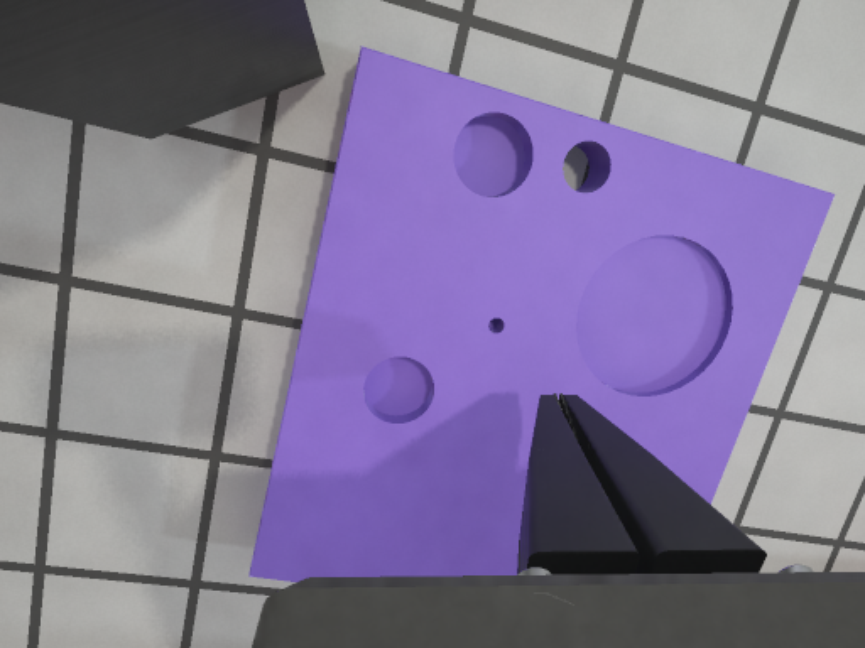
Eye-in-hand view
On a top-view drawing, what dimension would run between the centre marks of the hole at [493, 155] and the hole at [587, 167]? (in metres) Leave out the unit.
0.025
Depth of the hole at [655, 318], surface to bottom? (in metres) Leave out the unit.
0.003
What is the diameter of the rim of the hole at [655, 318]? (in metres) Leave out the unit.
0.047
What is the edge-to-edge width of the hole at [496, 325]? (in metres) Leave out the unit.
0.004
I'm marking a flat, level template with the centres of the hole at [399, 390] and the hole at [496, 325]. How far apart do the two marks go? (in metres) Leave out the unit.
0.032
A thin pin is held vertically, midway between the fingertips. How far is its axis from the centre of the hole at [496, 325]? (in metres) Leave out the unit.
0.019
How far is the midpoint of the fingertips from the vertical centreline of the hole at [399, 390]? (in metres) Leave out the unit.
0.036
